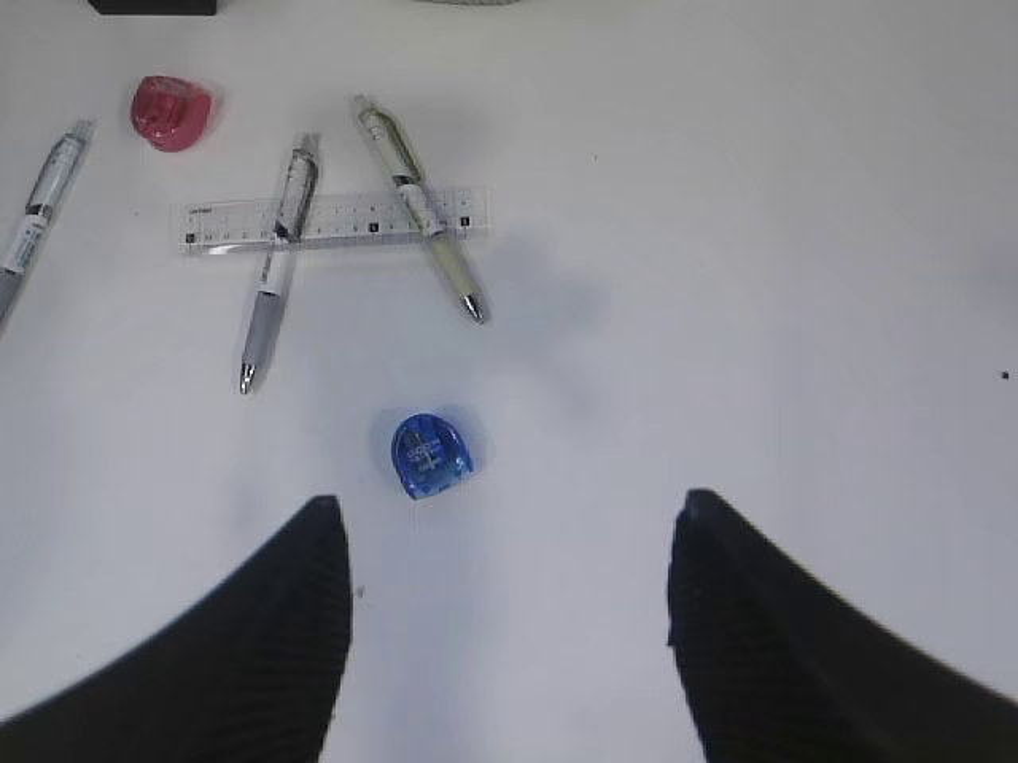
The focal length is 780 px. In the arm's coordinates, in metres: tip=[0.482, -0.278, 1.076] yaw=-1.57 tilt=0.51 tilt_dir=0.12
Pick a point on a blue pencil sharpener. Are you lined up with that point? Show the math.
Blue pencil sharpener: at (433, 460)
Where the gripper would land: (529, 443)
Error right in the picture: about -0.049 m
Error up in the picture: about -0.007 m
Picture right, in the arm's axes = (cos(yaw), sin(yaw)) = (cos(-1.57), sin(-1.57)) = (0.001, -1.000)
Picture up, in the arm's axes = (-sin(yaw), cos(yaw)) = (1.000, 0.001)
Move = error right * picture right + error up * picture up = -0.049 * (0.001, -1.000) + (-0.007) * (1.000, 0.001) = (-0.007, 0.049) m
Goal = tip + move = (0.482, -0.278) + (-0.007, 0.049) = (0.475, -0.229) m
Length of the move = sqrt((-0.007)^2 + 0.049^2) = 0.049 m
Lined up (within 0.02 m)? 0.049 >= 0.02, so no
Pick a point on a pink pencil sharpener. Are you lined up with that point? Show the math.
Pink pencil sharpener: at (170, 107)
Where the gripper would land: (529, 443)
Error right in the picture: about -0.196 m
Error up in the picture: about 0.186 m
Picture right, in the arm's axes = (cos(yaw), sin(yaw)) = (cos(-1.57), sin(-1.57)) = (0.001, -1.000)
Picture up, in the arm's axes = (-sin(yaw), cos(yaw)) = (1.000, 0.001)
Move = error right * picture right + error up * picture up = -0.196 * (0.001, -1.000) + 0.186 * (1.000, 0.001) = (0.186, 0.196) m
Goal = tip + move = (0.482, -0.278) + (0.186, 0.196) = (0.668, -0.082) m
Length of the move = sqrt(0.186^2 + 0.196^2) = 0.270 m
Lined up (within 0.02 m)? 0.270 >= 0.02, so no
